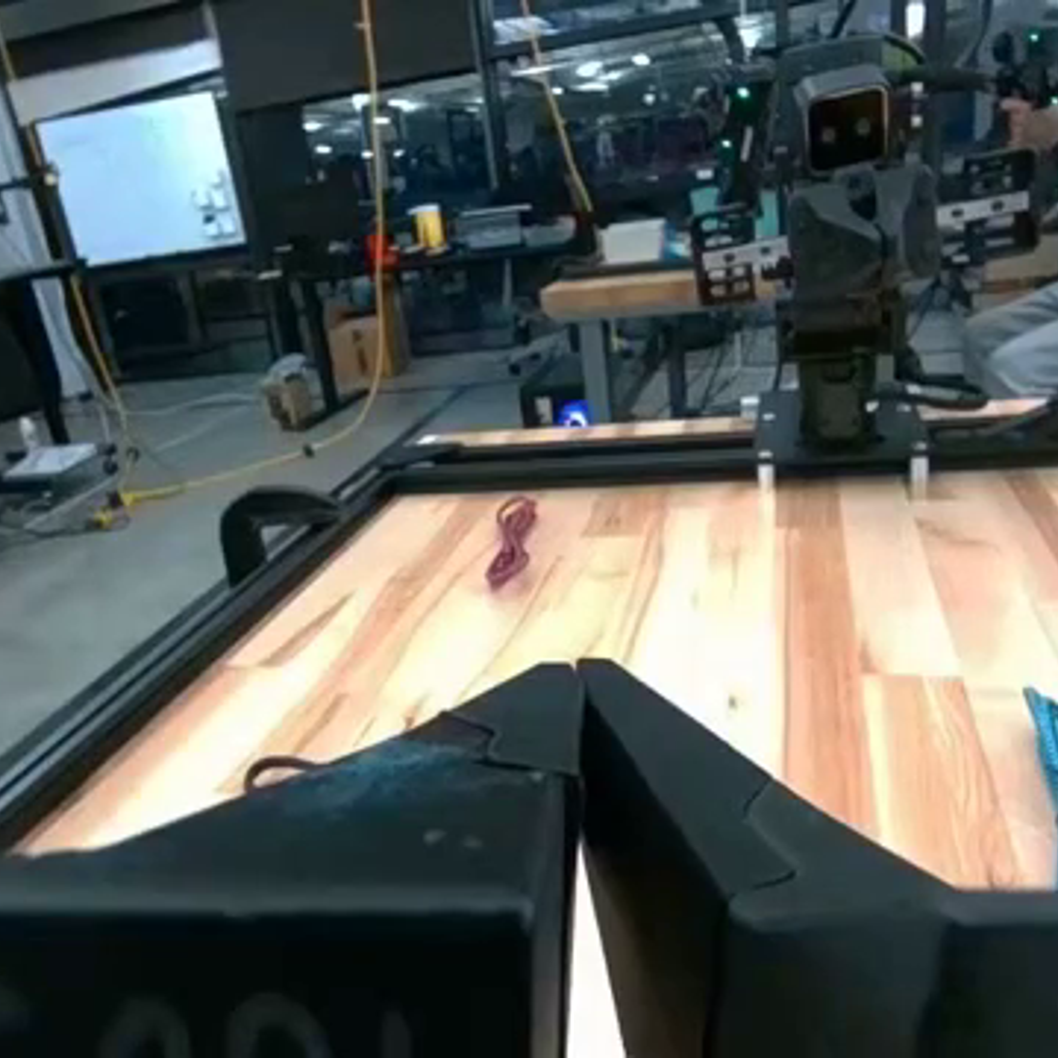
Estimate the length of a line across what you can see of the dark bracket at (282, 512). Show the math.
True size ≈ 8.7 cm
Edge pixels: (224, 549), (316, 491)
Size in the image = √((316 − 224)² + (549 − 491)²) = 109 px
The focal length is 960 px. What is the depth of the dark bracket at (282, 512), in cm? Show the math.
Depth = focal length × true size ÷ size in the image = 960 × 8.7 ÷ 109 = 76.6 cm
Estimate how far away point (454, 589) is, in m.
0.627
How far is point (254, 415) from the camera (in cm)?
510.0
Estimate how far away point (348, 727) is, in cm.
48.1
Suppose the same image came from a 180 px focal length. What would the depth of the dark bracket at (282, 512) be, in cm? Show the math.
Depth = focal length × true size ÷ size in the image = 180 × 8.7 ÷ 109 = 14.4 cm
